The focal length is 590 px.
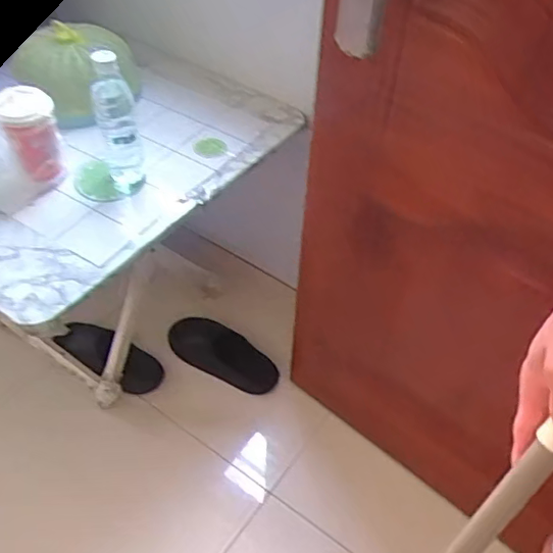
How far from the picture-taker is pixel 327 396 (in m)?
1.250

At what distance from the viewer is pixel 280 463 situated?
1245 mm

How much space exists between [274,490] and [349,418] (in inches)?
8.44

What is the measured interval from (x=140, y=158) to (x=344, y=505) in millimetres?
788

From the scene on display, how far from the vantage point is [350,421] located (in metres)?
1.262

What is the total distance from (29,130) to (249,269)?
0.686 meters

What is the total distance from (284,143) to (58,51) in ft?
1.457

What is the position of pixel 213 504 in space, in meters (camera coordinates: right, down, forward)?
(-0.127, 0.462, 1.191)

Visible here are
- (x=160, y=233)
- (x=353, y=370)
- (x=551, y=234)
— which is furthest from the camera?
(x=353, y=370)

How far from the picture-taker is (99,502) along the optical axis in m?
1.179

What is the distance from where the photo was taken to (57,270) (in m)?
0.887

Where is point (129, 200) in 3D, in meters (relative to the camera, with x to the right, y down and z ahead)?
(-0.249, -0.128, 0.994)

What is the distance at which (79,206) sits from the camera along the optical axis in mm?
978

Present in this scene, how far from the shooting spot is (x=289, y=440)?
50.10 inches

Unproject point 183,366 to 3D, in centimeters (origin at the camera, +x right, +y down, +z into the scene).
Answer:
(-21.7, 21.0, 137.0)

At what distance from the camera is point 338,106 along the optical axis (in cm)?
78.8

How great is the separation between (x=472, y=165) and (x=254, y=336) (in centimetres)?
85.9

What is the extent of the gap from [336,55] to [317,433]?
0.820m

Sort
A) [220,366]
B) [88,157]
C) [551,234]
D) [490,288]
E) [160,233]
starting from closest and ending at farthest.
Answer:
[551,234]
[490,288]
[160,233]
[88,157]
[220,366]

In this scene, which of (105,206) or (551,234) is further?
(105,206)

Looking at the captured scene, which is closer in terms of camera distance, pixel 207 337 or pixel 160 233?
pixel 160 233

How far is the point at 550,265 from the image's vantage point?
0.734 meters

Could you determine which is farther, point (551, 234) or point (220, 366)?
point (220, 366)
